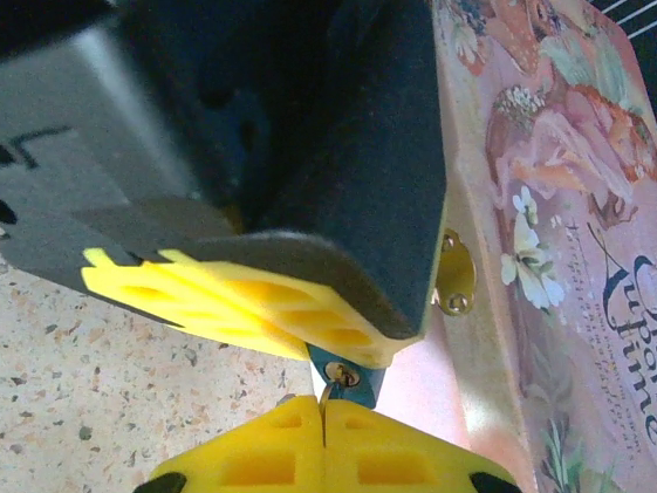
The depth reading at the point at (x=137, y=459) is one hundred thirty-one millimetres.
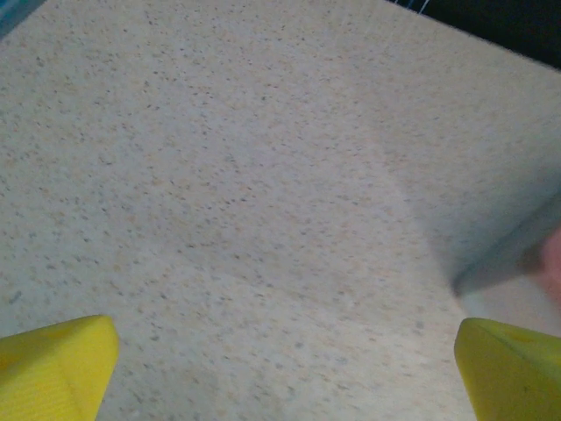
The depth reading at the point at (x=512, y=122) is three hundred eighty-seven millimetres.
